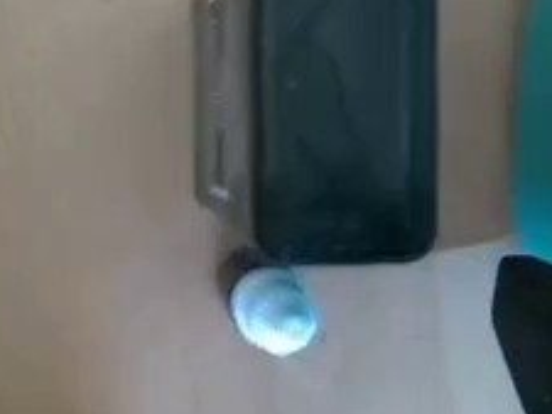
The tiny white-capped bottle measures 1.8 centimetres across.
The depth at the dark box is 12.5 centimetres.
The tiny white-capped bottle sits 17.4 centimetres from the camera.
